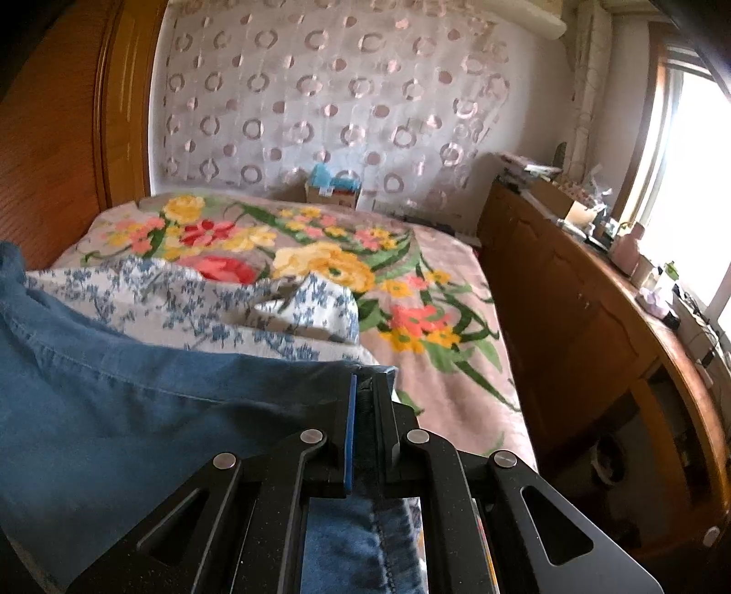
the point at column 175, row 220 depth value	0.79 m
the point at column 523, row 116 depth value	1.25 m
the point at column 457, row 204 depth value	1.67 m
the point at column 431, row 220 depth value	1.74 m
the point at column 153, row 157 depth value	1.39 m
